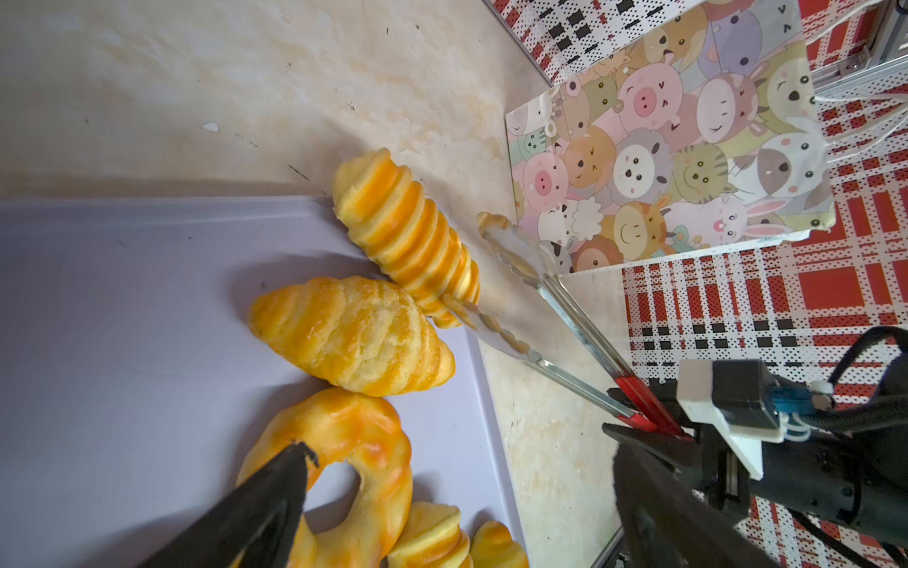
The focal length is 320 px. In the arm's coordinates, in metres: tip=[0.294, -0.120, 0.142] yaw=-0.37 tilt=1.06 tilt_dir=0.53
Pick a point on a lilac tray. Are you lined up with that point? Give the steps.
Lilac tray: at (143, 387)
Spot straight below the gripper: (302, 431)
Error right in the picture ≈ -0.060 m
Error up in the picture ≈ 0.022 m
Picture right, in the arm's axes = (cos(yaw), sin(yaw)) = (cos(-0.37), sin(-0.37)) = (0.932, -0.362)
Picture up, in the arm's axes = (-sin(yaw), cos(yaw)) = (0.362, 0.932)
Move = error right × picture right + error up × picture up = -0.060 × (0.932, -0.362) + 0.022 × (0.362, 0.932) = (-0.048, 0.042) m
Goal = tip + move = (0.294, -0.120) + (-0.048, 0.042) = (0.246, -0.078) m
Distance to move = √((-0.048)² + 0.042²) = 0.064 m
Lined up (within 0.02 m)? 0.064 ≥ 0.02, so no
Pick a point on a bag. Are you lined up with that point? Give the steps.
Bag: at (669, 155)
Spot straight below the gripper: (302, 431)
Error right in the picture ≈ 0.249 m
Error up in the picture ≈ 0.212 m
Picture right, in the arm's axes = (cos(yaw), sin(yaw)) = (cos(-0.37), sin(-0.37)) = (0.932, -0.362)
Picture up, in the arm's axes = (-sin(yaw), cos(yaw)) = (0.362, 0.932)
Move = error right × picture right + error up × picture up = 0.249 × (0.932, -0.362) + 0.212 × (0.362, 0.932) = (0.309, 0.107) m
Goal = tip + move = (0.294, -0.120) + (0.309, 0.107) = (0.603, -0.013) m
Distance to move = √(0.309² + 0.107²) = 0.327 m
Lined up (within 0.02 m)? 0.327 ≥ 0.02, so no
